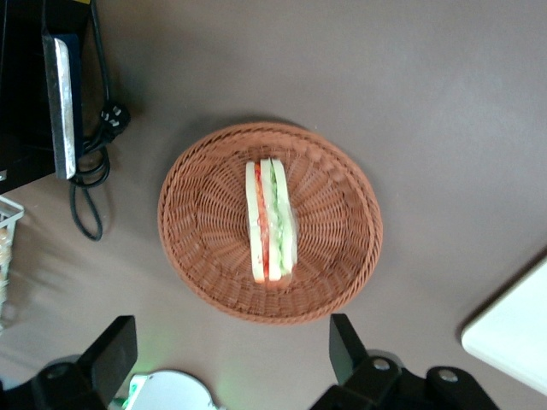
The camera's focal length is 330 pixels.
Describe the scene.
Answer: A sandwich with red and green filling sits in a round brown wicker basket on a plain grey surface. A black object with a coiled black cable is at the upper left, with part of a white basket below it, and a white object is at the right edge. Two black gripper fingers reach in from the bottom, with a rounded white object between them.
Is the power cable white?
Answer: No, the power cable is black.
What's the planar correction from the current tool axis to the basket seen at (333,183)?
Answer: Move the gripper 0.09 meters to the right and 0.04 meters up.
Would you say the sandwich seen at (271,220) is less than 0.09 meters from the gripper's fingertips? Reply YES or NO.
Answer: NO
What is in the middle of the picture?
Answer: A sandwich in a wicker basket
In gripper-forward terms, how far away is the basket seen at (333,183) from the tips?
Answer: 0.28 meters more.
